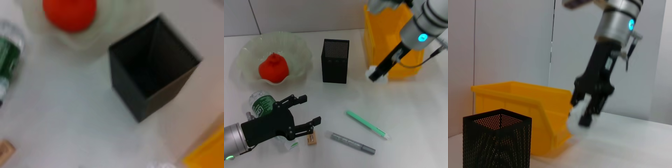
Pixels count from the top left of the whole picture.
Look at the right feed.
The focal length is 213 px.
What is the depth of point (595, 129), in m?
0.617
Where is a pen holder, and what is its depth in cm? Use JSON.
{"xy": [497, 140], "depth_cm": 27.3}
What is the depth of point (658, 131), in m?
0.635
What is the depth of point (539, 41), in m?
0.771
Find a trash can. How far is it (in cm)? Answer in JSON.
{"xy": [525, 109], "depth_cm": 41.8}
